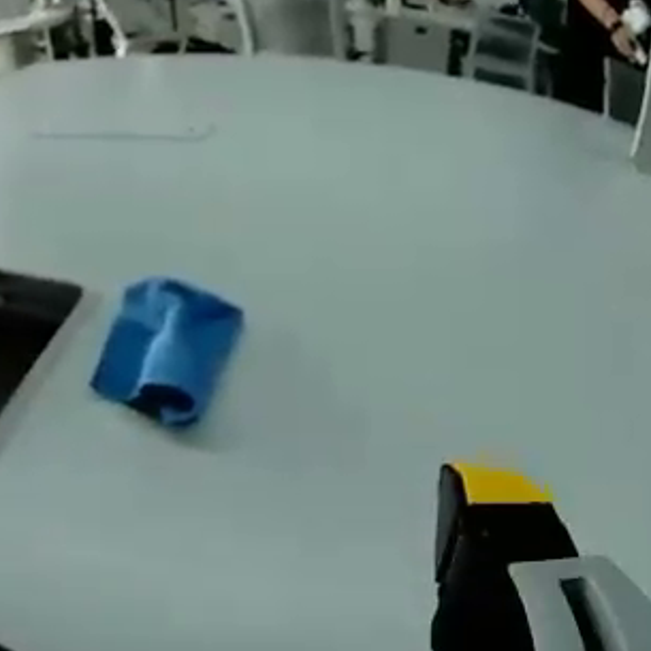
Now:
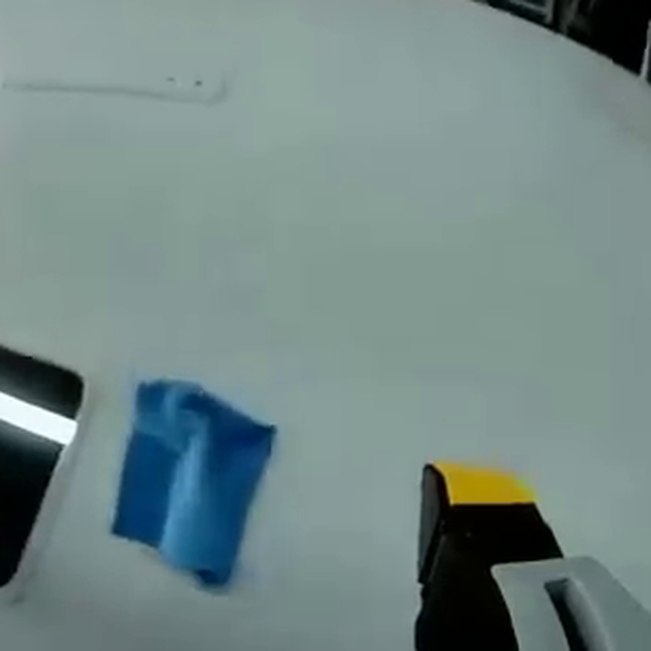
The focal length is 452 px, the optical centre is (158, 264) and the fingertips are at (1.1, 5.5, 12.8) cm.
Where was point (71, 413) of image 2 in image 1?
[66, 311]
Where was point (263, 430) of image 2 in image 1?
[232, 310]
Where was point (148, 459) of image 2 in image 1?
[129, 339]
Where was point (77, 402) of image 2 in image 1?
[74, 304]
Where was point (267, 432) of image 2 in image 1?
[236, 312]
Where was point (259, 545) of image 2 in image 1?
[229, 403]
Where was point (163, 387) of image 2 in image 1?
[146, 285]
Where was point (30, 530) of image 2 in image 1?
[14, 393]
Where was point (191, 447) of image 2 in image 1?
[166, 316]
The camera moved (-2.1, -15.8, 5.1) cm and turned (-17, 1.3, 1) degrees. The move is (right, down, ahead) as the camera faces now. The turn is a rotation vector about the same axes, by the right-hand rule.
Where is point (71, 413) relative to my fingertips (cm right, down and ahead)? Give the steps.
In image 1: (66, 311)
Lens distortion: small
With the camera's turn undone = (66, 311) rotated by (17, -1.3, -1) degrees = (54, 177)
Parallax in y = 177 - 413 = -236 px
Pixels from centre = 177 - 264 = -87 px
Depth = (focal length * move down - pixels from centre * move ahead) / parallax = (452 * (-15.8) - (-87) * 5.1) / (-236) = (-7141.6 - (-443.7)) / (-236) = -6697.9 / (-236) = 28.4 cm
Right of the camera: about -5.8 cm
Down from the camera: about 9.8 cm
From the fingertips = (right, down, depth) - fingertips = (-5.8, 9.8, 28.4) - (1.1, 5.5, 12.8) = (-6.9, 4.3, 15.6) cm
Between the fingers? no
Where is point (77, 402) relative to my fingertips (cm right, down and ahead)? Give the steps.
In image 1: (74, 304)
Lens distortion: small
With the camera's turn undone = (74, 304) rotated by (17, -1.3, -1) degrees = (61, 170)
Parallax in y = 170 - 402 = -232 px
Pixels from centre = 170 - 264 = -94 px
Depth = (focal length * move down - pixels from centre * move ahead) / parallax = (452 * (-15.8) - (-94) * 5.1) / (-232) = (-7141.6 - (-479.4)) / (-232) = -6662.2 / (-232) = 28.7 cm
Right of the camera: about -5.4 cm
Down from the camera: about 9.1 cm
From the fingertips = (right, down, depth) - fingertips = (-5.4, 9.1, 28.7) - (1.1, 5.5, 12.8) = (-6.5, 3.6, 15.9) cm
Between the fingers? no
